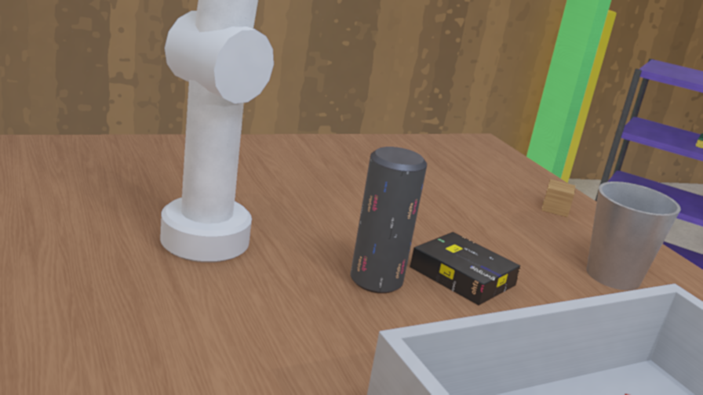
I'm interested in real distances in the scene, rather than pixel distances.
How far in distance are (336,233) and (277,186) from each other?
0.130 metres

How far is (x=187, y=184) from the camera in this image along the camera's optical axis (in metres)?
0.709

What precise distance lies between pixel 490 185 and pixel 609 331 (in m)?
0.420

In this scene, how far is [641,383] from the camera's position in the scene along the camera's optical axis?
2.087 ft

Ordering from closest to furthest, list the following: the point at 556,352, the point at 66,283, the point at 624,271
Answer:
the point at 556,352 → the point at 66,283 → the point at 624,271

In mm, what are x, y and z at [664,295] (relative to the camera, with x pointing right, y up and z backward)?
(268, -84, -638)

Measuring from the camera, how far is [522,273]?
0.796 metres

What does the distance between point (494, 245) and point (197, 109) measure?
14.75 inches

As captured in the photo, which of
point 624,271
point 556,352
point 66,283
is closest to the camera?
point 556,352

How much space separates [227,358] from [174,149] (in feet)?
1.475

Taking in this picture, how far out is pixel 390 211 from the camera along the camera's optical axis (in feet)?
2.215

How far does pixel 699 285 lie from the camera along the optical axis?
83.3cm

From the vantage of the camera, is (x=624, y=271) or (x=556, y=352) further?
(x=624, y=271)

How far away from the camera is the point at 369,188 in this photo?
0.680 meters

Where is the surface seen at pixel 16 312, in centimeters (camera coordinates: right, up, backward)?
(-27.1, -9.3, -60.3)

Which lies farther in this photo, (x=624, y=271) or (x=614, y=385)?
(x=624, y=271)

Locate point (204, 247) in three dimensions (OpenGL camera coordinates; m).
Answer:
(-0.140, -0.047, -0.708)

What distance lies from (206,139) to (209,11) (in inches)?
4.53

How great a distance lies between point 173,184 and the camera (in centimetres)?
87.3

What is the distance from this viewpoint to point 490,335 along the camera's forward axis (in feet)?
1.832

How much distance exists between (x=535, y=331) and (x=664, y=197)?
1.028 ft

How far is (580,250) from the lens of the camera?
2.863 ft
